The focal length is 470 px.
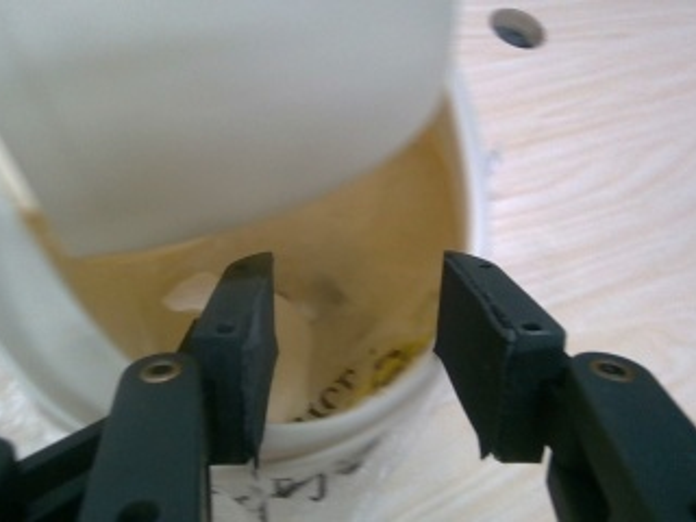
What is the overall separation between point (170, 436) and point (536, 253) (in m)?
0.293

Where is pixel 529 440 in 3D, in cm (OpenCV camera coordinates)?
(2.9, 2.9, 7.9)

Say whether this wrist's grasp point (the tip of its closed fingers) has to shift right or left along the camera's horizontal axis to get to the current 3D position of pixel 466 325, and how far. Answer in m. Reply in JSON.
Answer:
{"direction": "right", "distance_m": 0.021}

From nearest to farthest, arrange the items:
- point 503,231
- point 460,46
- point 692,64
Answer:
point 503,231 → point 460,46 → point 692,64

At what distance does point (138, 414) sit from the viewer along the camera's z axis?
0.058 m

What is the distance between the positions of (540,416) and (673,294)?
0.980 ft

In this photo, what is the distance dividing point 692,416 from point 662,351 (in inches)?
1.50

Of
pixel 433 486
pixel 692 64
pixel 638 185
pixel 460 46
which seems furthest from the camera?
pixel 692 64

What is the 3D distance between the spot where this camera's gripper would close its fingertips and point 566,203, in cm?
26.9

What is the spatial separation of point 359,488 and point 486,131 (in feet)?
0.835

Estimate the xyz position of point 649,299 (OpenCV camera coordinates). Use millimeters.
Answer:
(191, 24, 313)

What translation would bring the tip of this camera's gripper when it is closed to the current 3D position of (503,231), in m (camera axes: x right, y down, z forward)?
(0.099, -0.027, 0.200)

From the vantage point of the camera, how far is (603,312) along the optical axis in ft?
0.990

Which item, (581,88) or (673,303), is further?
(581,88)

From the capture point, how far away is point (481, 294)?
8.6cm

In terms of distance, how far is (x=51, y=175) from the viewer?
72mm

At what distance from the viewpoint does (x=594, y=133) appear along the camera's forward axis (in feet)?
1.211

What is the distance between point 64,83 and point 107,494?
0.182 feet

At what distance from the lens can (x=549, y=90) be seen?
0.382 metres

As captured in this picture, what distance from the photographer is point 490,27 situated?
0.403 m

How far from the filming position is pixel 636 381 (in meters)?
0.068

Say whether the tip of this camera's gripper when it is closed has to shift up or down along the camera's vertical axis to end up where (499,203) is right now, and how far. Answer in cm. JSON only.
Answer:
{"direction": "up", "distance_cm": 4.6}

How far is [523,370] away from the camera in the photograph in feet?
0.246

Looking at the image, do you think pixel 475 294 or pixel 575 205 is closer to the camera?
pixel 475 294

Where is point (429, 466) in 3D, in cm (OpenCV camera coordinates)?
(4.1, 10.4, 24.1)

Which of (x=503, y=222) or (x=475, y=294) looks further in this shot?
(x=503, y=222)
